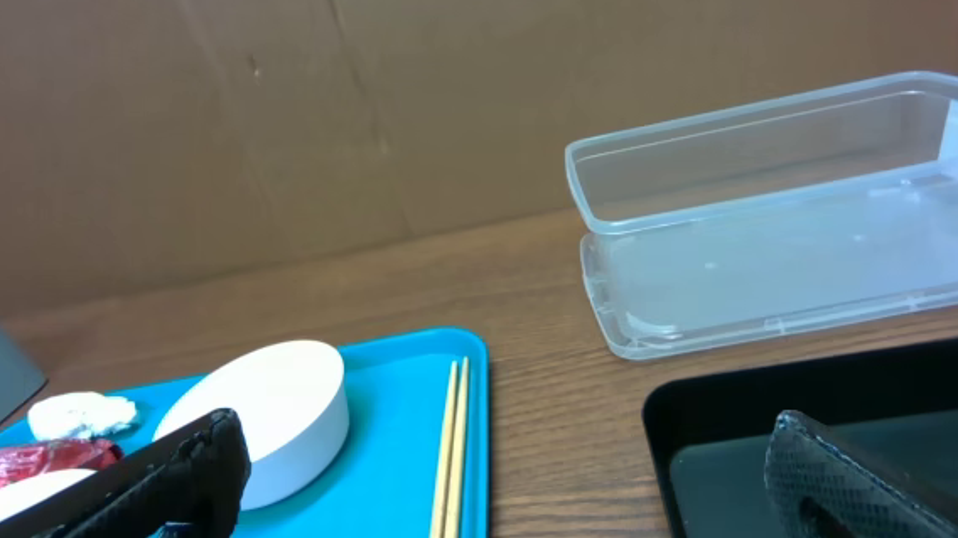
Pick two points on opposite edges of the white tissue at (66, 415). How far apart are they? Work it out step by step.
Actual span ≈ 8.6 cm
Opposite edges: (27, 417), (135, 412)
Apparent span = √((135 - 27)² + (417 - 412)²) = 108 px
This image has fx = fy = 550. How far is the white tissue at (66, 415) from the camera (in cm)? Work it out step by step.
Depth = focal length · actual span / apparent span = 550 · 8.6 / 108 = 43.8 cm
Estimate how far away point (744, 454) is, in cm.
29.3
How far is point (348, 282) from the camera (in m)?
0.590
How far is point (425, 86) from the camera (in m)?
0.576
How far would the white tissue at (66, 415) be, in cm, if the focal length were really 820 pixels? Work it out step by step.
Depth = focal length · actual span / apparent span = 820 · 8.6 / 108 = 65.3 cm
